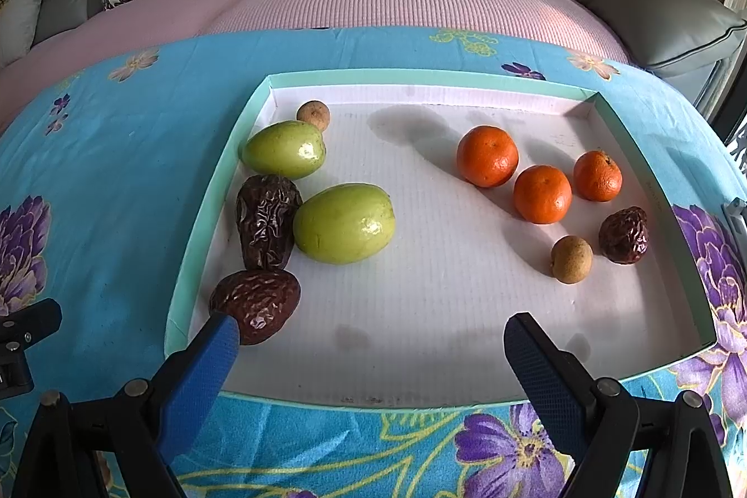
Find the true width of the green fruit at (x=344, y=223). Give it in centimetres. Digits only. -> 4.9
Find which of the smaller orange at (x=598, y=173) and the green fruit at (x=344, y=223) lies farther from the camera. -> smaller orange
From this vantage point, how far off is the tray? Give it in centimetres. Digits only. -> 16.3
